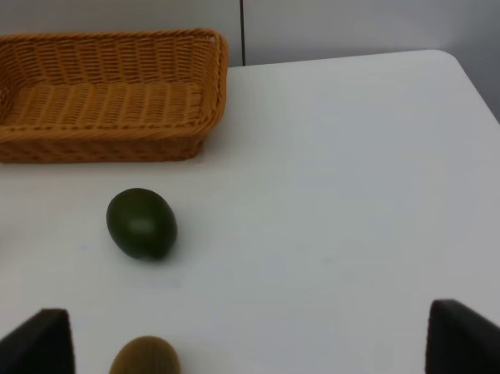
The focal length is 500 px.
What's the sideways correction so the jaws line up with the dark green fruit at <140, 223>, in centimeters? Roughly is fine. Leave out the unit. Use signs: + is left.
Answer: 8
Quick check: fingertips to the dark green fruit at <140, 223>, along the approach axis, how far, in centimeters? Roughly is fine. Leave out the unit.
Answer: 29
